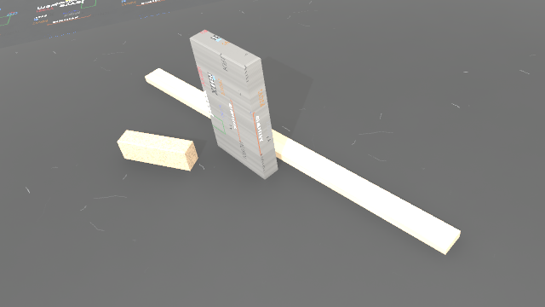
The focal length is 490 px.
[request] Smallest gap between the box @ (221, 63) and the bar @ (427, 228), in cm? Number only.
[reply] 0.5
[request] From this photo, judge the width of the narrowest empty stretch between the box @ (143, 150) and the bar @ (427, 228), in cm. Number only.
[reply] 3.4
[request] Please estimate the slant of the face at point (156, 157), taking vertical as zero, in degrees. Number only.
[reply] 0
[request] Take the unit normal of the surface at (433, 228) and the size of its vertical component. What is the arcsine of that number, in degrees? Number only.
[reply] 90
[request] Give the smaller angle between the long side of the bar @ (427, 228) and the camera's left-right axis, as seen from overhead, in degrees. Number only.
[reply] 43
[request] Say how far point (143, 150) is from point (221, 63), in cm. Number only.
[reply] 9.6
